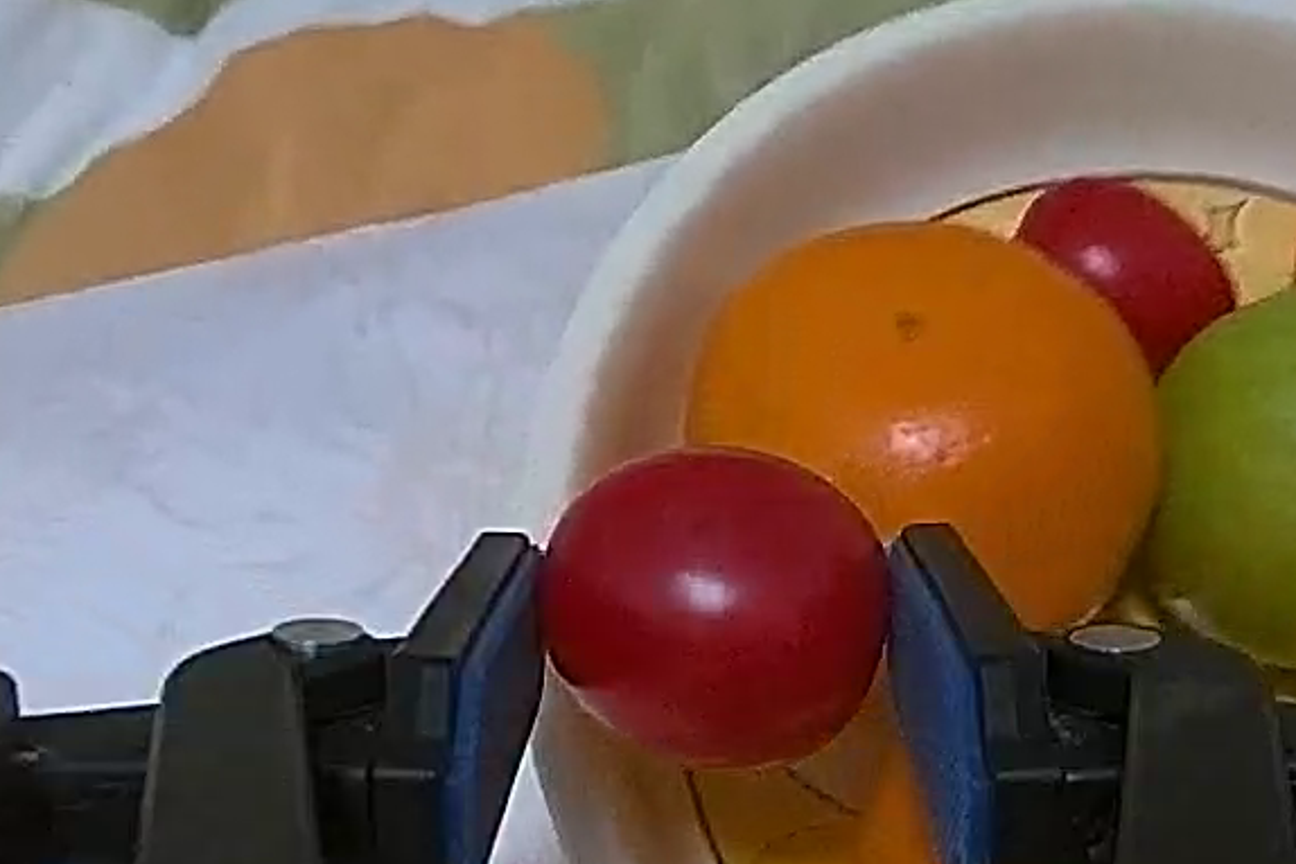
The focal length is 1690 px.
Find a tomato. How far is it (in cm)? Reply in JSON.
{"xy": [716, 601], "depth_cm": 14.2}
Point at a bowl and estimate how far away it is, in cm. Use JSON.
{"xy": [953, 66], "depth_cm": 25.4}
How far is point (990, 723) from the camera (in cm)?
11.1
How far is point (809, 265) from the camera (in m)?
0.207
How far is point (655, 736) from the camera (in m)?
0.146
